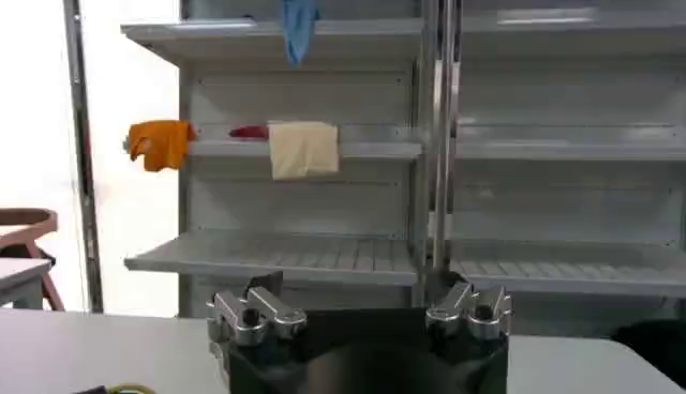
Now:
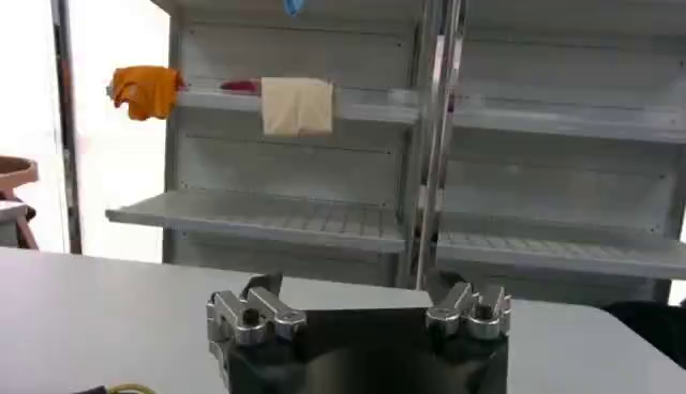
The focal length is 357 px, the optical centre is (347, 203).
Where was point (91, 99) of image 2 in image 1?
[107, 149]
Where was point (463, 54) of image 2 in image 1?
[461, 80]
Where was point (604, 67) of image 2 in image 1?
[599, 89]
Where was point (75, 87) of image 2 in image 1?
[92, 139]
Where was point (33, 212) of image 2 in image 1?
[53, 261]
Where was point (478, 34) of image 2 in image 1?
[473, 66]
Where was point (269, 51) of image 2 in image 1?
[274, 96]
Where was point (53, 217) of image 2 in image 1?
[72, 266]
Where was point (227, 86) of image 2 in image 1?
[236, 133]
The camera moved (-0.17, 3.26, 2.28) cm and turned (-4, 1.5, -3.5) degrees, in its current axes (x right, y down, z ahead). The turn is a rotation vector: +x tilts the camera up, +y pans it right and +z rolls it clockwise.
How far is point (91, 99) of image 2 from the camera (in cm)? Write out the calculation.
Same point in image 1: (107, 149)
Lens distortion: small
With the camera's turn undone = (107, 149) rotated by (4, -1.5, 3.5) degrees = (94, 107)
Disparity in y = 107 - 99 = 8 px, too small to triangulate
Estimated depth ≈ 165.3 cm
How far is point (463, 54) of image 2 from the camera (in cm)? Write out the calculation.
Same point in image 1: (461, 80)
Lens distortion: small
With the camera's turn undone = (461, 80) rotated by (4, -1.5, 3.5) degrees = (462, 60)
Disparity in y = 60 - 54 = 6 px, too small to triangulate
Estimated depth ≈ 123.7 cm
